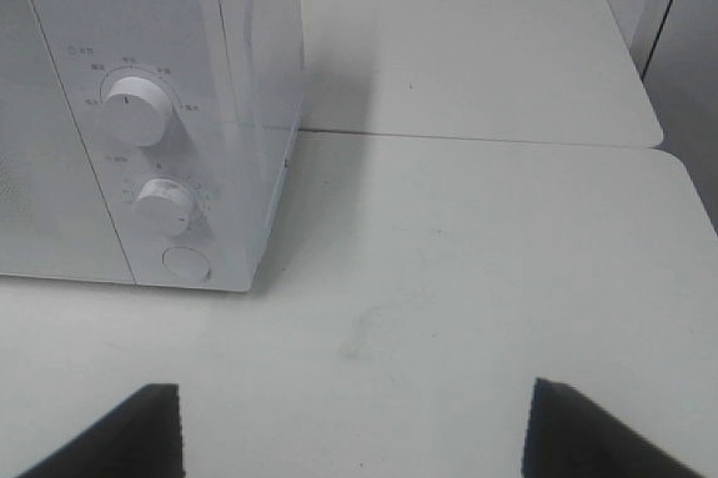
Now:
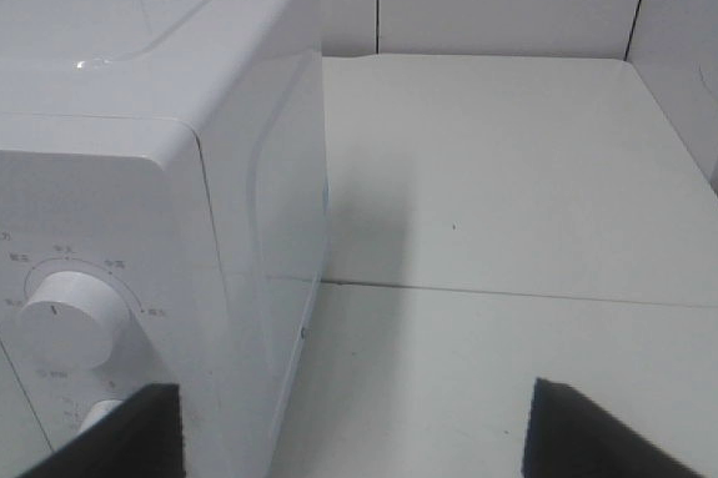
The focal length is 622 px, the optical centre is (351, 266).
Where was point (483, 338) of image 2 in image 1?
[429, 171]
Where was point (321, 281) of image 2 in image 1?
[299, 129]
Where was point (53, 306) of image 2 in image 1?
[125, 97]
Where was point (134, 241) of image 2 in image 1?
[177, 53]
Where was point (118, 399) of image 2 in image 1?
[163, 178]
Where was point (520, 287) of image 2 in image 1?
[460, 133]
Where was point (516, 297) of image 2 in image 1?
[457, 141]
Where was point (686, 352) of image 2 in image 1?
[583, 179]
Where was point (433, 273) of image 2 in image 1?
[392, 123]
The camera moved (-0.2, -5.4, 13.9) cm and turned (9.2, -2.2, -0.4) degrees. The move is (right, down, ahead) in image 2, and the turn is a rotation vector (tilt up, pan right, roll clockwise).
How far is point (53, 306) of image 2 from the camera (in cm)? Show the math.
Match in image 1: (125, 97)
Lens distortion: small
Corrected for the turn = (125, 97) rotated by (-9.2, 2.2, 0.4) degrees = (159, 201)
Disparity in x = 159 - 53 = 106 px
Pixels from centre = 159 - 351 = -192 px
Depth = (focal length * move right - pixels from centre * move ahead) / disparity = (622 * (-0.2) - (-192) * 13.9) / 106 = (-124.4 - (-2668.8)) / 106 = 2544.4 / 106 = 24.0 cm
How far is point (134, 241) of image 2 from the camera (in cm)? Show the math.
Match in image 1: (177, 53)
Lens distortion: small
Corrected for the turn = (177, 53) rotated by (-9.2, 2.2, 0.4) degrees = (210, 160)
Disparity in y = 160 - 241 = -81 px
Pixels from centre = 160 - 266 = -106 px
Depth = (focal length * move down - pixels from centre * move ahead) / disparity = (622 * (-5.4) - (-106) * 13.9) / (-81) = (-3358.8 - (-1473.4)) / (-81) = -1885.4 / (-81) = 23.3 cm
